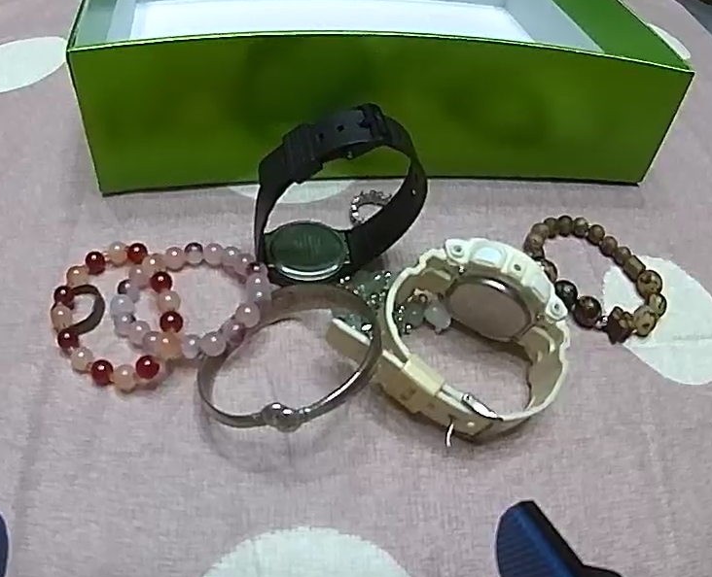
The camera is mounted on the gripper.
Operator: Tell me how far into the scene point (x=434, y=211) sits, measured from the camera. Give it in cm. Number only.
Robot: 26.0
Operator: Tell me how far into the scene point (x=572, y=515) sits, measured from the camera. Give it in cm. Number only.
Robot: 18.0
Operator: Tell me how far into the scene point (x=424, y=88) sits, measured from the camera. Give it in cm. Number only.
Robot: 23.0
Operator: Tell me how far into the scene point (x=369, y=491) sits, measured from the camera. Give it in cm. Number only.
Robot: 17.7
